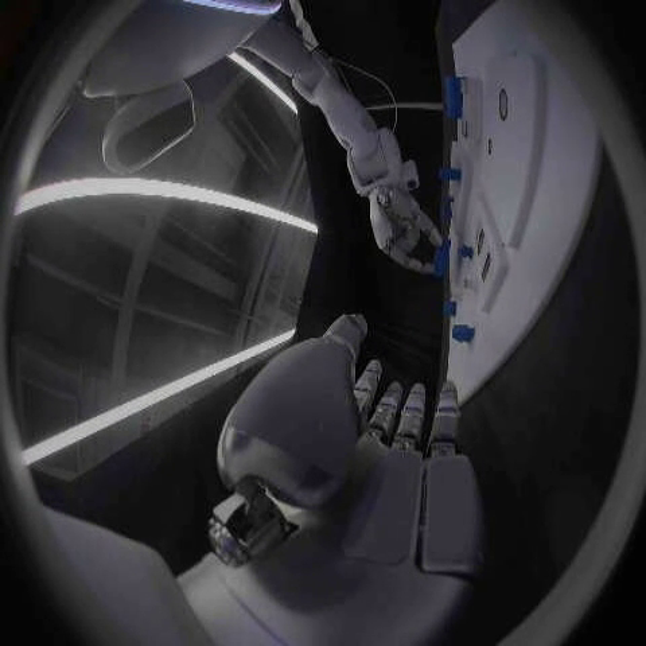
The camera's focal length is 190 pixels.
how far is the spot at column 178, row 252 from the spot at column 186, row 234 in real life
Give it in metres. -> Best guess: 0.2 m.
How far does the camera sit from the spot at column 186, row 234 in metres? -> That's 1.6 m.
Between the spot at column 178, row 252 and the spot at column 221, row 250, which is nearer the lens? -> The closer one is the spot at column 178, row 252.
Could you check if the spot at column 489, row 400 is closer to the camera than 0.3 m? -> yes
Looking at this photo, what's the depth of the spot at column 186, row 299 in metres? -> Roughly 1.8 m from the viewpoint.
